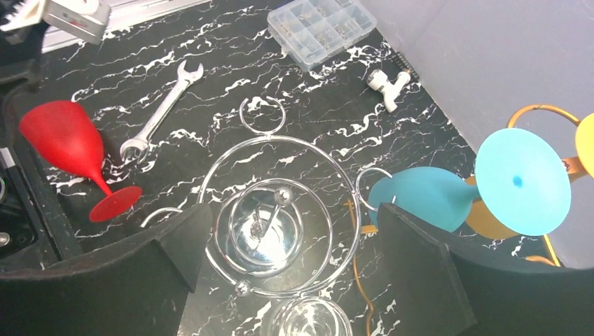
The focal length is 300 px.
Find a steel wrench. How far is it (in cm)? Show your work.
Position in the image: (134, 146)
Endpoints: (128, 159), (191, 72)
Apparent size = sqrt((191 - 128)^2 + (159 - 72)^2) = 107 px
Actual size ≈ 19.4 cm
Depth = focal length * actual size / apparent size = 300 * 19.4 / 107 = 54.4 cm
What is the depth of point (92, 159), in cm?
43.7
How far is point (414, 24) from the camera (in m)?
0.614
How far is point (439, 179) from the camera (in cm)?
28.0
